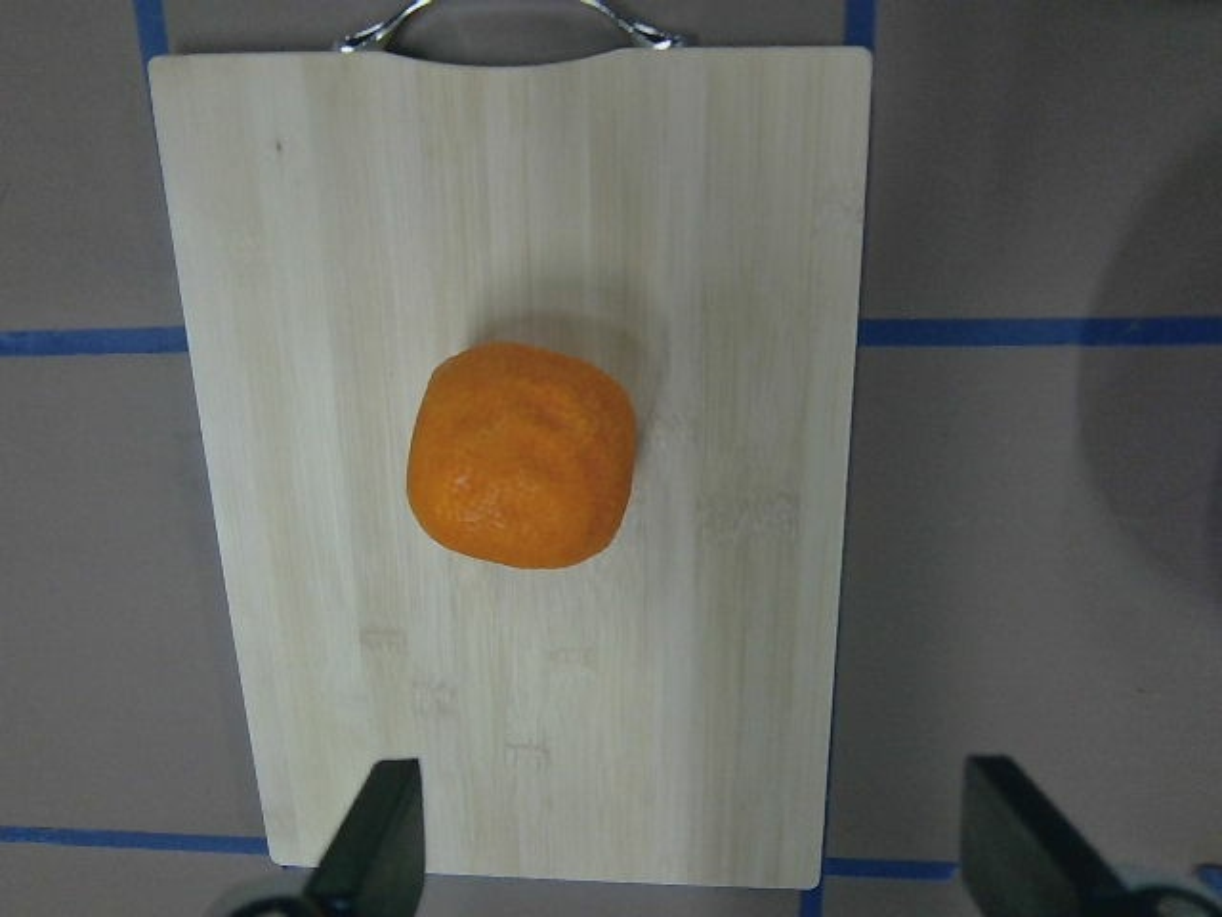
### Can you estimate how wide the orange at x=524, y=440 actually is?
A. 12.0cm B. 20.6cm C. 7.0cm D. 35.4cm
C.

